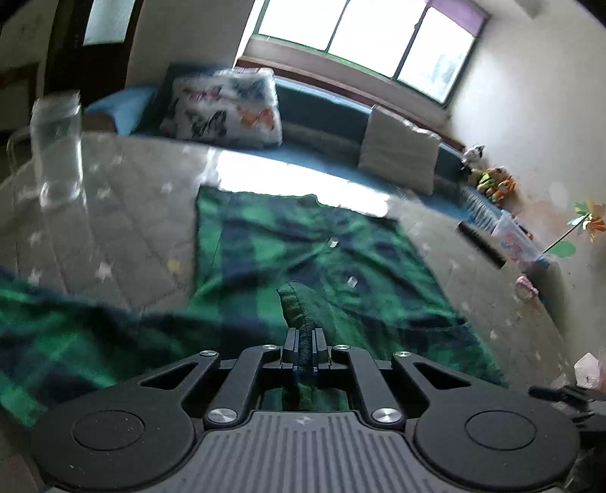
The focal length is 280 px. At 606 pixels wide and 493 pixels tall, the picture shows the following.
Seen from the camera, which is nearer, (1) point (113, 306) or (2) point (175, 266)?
(1) point (113, 306)

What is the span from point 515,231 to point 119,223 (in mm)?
1841

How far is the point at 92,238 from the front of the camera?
25.7 cm

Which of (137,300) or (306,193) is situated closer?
(137,300)

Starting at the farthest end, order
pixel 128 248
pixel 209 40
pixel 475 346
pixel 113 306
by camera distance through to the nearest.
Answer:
pixel 209 40
pixel 475 346
pixel 128 248
pixel 113 306

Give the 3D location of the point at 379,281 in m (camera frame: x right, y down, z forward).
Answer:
(0.102, 0.021, 0.379)

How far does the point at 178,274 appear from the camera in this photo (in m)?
0.270

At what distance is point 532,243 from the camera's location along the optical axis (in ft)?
4.041

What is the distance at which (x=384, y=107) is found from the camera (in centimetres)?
209.7

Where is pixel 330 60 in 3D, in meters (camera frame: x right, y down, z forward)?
(0.224, -1.789, 1.975)

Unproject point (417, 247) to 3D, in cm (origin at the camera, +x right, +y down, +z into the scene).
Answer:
(20.7, -3.5, 49.0)

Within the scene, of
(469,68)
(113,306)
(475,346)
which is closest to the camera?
(113,306)

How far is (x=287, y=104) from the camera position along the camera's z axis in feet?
5.207

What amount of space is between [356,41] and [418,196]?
5.322 ft

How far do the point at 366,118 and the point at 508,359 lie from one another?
1.773 m

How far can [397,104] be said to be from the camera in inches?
89.72

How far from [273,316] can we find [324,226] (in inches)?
7.40

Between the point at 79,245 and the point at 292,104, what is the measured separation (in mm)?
1695

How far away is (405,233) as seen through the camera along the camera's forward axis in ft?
1.624

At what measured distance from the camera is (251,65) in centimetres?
169.3

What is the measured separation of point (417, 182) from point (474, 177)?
0.560 metres

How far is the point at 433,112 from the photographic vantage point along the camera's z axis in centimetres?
233.7

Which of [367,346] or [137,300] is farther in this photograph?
[367,346]
